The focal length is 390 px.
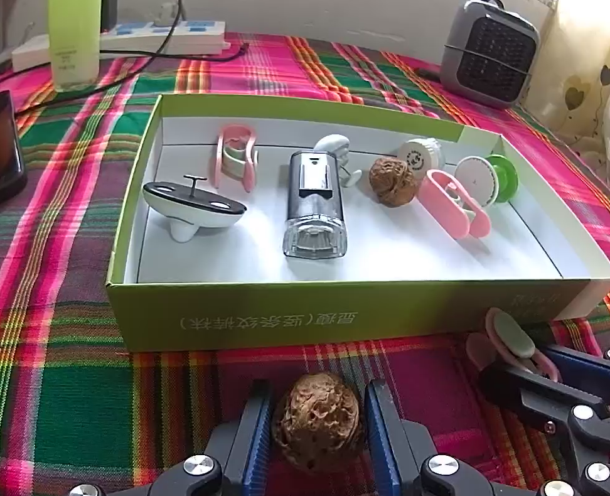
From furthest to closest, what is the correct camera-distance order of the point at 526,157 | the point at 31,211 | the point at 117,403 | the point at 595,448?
the point at 526,157, the point at 31,211, the point at 117,403, the point at 595,448

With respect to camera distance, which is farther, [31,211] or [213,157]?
[213,157]

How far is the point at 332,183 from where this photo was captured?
0.610 ft

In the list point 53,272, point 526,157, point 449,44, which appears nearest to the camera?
point 53,272

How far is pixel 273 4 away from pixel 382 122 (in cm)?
42.6

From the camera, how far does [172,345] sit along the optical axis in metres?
0.125

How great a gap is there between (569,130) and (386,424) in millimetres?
814

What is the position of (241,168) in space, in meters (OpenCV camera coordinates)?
(-0.033, -0.042, 0.198)

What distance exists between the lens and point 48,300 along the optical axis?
5.27 inches

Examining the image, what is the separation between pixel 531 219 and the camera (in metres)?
0.233

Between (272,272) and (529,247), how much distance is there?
0.168 metres

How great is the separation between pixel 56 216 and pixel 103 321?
75 mm

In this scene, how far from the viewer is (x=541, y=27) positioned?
1.938ft

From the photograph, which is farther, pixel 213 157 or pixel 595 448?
pixel 213 157

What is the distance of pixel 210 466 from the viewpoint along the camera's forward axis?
73 millimetres

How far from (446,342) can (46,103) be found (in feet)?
1.098

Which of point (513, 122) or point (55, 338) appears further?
point (513, 122)

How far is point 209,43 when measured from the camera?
37.2 cm

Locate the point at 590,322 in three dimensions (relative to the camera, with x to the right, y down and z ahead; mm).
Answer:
(172, 40, 184)

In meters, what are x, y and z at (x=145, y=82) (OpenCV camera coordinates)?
(-0.139, -0.148, 0.298)

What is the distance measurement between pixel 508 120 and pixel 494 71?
0.219 ft

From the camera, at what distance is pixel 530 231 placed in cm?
23.6

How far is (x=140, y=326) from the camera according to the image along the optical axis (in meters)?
0.114
